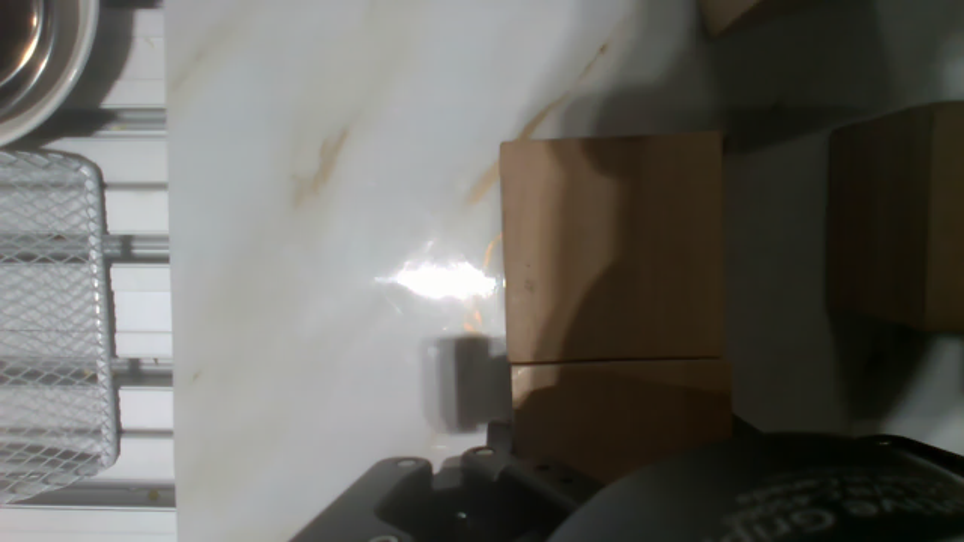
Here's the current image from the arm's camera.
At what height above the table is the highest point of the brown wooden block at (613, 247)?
5.9 centimeters
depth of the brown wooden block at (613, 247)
18.2 centimeters
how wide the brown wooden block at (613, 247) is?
5.8 centimeters
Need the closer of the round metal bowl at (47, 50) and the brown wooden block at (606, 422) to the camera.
The brown wooden block
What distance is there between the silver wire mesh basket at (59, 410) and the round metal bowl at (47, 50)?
12.7 centimeters
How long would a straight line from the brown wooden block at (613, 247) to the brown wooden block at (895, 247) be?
8.4 centimeters
